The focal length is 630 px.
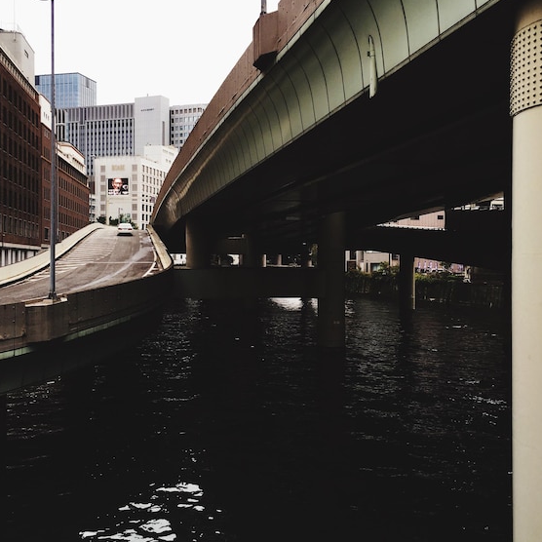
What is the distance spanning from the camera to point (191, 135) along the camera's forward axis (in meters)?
32.3

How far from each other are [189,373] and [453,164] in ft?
58.3

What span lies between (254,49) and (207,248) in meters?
35.7

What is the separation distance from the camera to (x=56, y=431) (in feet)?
73.1

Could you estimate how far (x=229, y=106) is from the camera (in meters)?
22.1

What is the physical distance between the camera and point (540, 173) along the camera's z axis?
8004 millimetres

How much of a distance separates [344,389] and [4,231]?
59093mm

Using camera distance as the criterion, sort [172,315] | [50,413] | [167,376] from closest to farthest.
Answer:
[50,413], [167,376], [172,315]

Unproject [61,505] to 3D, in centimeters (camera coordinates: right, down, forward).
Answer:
(-519, 582, 1570)

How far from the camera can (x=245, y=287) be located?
4160 cm

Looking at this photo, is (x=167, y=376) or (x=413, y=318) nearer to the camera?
(x=167, y=376)

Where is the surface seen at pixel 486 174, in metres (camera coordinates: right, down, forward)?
(8.76, -3.94, 25.64)

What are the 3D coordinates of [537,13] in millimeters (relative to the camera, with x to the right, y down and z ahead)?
(3412, -3300, 8065)

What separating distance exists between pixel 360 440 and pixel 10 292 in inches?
744

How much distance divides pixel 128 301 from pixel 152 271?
25.4 metres

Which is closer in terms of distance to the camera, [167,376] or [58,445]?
[58,445]

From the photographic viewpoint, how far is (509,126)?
1655cm

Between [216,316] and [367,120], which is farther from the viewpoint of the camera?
[216,316]

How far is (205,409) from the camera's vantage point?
25.8 meters

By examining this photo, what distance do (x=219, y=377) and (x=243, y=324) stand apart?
25.9 m

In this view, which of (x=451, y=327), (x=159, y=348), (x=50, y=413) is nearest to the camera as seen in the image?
(x=50, y=413)

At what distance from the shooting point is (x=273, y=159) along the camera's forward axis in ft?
68.5

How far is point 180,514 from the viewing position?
15487 millimetres
